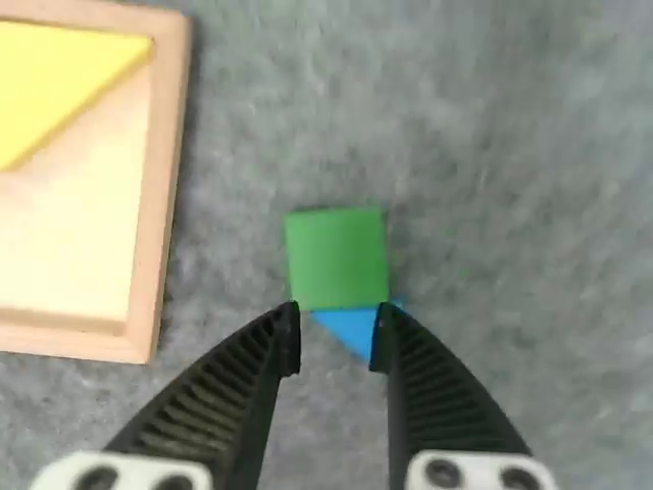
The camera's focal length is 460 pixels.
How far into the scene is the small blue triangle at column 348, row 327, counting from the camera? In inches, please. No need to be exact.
7 in
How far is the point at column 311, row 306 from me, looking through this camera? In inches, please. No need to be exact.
7 in
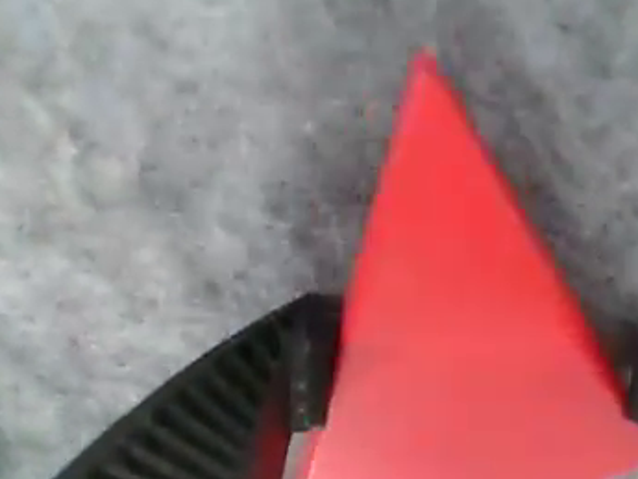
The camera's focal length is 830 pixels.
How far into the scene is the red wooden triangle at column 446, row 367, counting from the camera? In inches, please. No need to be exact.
4 in
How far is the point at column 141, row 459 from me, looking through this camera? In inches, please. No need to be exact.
4 in
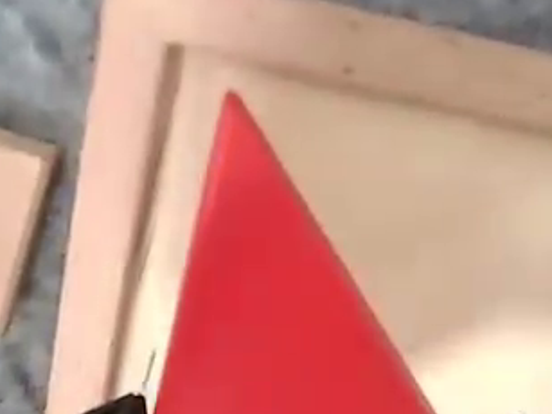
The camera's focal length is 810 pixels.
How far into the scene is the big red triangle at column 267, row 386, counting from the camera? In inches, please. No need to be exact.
4 in
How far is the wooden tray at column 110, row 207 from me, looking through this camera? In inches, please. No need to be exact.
5 in
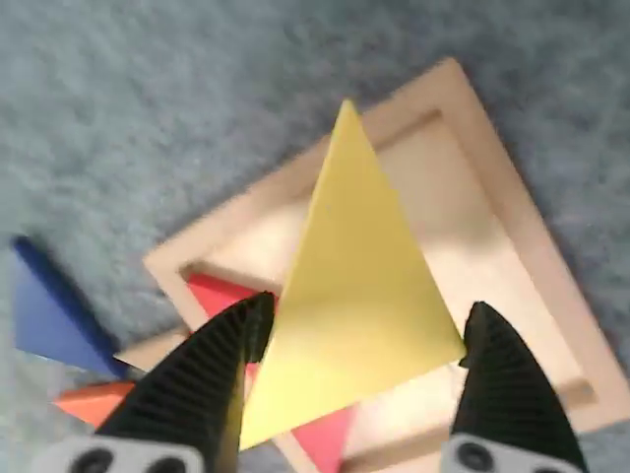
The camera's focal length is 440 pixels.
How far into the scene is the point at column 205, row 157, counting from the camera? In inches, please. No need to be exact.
6 in
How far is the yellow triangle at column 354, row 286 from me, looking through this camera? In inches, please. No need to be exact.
4 in
